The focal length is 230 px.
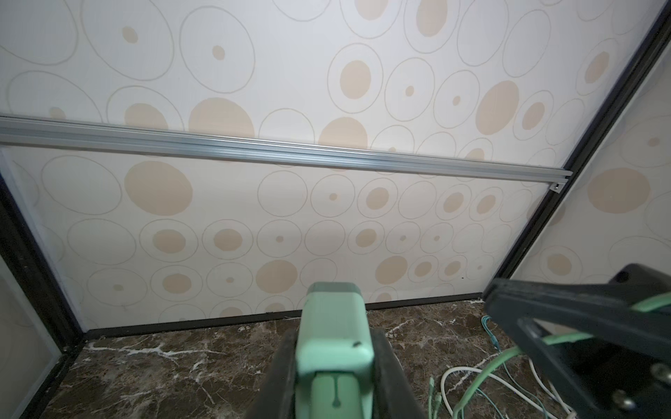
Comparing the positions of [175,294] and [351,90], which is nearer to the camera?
[351,90]

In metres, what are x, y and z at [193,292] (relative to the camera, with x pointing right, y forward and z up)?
(-0.332, 0.559, -0.183)

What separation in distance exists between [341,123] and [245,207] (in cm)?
25.4

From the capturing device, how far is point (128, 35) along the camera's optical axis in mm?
322

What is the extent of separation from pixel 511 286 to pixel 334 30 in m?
0.408

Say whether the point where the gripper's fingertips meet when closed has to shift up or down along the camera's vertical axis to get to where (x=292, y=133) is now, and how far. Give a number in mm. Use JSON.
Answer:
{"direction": "up", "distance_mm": 184}

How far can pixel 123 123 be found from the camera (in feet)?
1.211

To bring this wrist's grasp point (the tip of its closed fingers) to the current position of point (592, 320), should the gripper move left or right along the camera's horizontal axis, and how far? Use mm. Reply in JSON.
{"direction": "right", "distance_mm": 120}

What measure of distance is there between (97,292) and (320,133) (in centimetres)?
56.7

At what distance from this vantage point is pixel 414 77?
1.449 ft

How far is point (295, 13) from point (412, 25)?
0.198 metres

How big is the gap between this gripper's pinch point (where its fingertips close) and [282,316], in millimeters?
599

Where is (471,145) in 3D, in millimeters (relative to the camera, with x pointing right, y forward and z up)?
(325, 547, 141)

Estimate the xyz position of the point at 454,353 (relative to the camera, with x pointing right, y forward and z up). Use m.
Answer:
(0.043, 0.082, -0.047)

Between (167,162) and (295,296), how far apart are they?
42.9 cm

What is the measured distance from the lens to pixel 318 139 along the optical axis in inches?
17.97

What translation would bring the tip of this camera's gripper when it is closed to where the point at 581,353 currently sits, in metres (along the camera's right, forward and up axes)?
(0.140, 0.037, -0.024)

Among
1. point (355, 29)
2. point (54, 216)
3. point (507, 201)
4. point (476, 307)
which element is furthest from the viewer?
point (476, 307)

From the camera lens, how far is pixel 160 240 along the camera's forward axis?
1.575 ft

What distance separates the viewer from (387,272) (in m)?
0.702

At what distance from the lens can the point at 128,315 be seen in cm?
54.1

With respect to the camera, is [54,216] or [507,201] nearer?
[54,216]

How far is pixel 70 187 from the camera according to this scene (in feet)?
1.293

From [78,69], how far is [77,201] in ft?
0.685

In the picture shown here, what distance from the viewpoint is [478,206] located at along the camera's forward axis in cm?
65.7

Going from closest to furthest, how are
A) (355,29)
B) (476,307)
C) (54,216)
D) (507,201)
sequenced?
(355,29) < (54,216) < (507,201) < (476,307)

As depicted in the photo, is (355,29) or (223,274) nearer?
(355,29)
